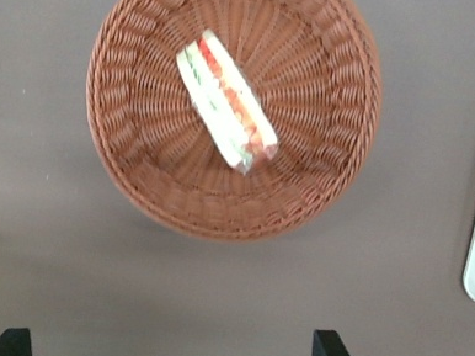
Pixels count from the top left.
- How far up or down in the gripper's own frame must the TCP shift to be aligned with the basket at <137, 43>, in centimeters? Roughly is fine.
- up by 14 centimeters
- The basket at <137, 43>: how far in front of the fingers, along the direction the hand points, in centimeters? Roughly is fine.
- 36 centimeters
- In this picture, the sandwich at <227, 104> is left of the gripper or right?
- right
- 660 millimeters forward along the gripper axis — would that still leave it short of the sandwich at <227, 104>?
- no
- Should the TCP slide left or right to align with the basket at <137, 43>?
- left
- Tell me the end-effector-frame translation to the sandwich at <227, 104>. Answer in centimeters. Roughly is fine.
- right by 3 centimeters, up by 8 centimeters, forward by 29 centimeters
